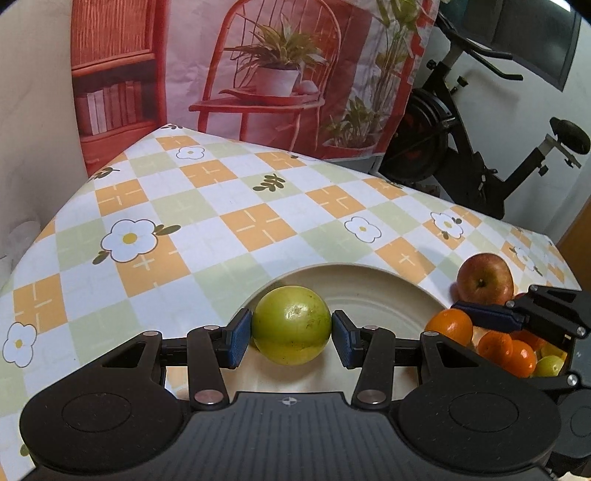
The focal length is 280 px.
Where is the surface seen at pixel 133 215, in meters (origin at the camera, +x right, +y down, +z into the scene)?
(-0.155, -0.033, 0.239)

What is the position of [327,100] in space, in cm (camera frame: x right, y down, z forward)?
(12.2, -49.7, 82.0)

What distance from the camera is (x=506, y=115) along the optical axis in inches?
36.92

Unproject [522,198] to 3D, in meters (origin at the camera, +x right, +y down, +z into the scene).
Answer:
(1.198, -0.263, 1.029)

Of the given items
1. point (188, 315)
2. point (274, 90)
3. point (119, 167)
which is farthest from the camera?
point (274, 90)

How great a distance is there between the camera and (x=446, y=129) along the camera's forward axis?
1019 millimetres

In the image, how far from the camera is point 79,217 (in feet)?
0.731

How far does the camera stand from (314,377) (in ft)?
0.540

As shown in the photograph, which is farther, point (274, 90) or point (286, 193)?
point (274, 90)

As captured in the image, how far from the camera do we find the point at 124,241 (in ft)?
0.705

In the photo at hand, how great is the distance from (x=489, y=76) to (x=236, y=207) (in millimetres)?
1515

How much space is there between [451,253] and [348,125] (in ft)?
2.694

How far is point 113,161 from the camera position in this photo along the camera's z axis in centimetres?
30.5

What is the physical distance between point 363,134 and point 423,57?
1.845ft

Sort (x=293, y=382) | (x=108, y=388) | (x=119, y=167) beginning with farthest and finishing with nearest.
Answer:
1. (x=119, y=167)
2. (x=293, y=382)
3. (x=108, y=388)

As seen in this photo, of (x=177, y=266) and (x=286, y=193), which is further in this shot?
(x=286, y=193)

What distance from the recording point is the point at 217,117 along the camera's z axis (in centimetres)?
65.2

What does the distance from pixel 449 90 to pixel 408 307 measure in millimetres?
1243

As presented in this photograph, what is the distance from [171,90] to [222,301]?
21.88 inches

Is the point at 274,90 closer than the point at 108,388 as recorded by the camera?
No

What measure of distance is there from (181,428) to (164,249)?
19.5 cm

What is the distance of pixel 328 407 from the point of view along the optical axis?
57mm

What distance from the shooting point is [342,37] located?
2.149ft
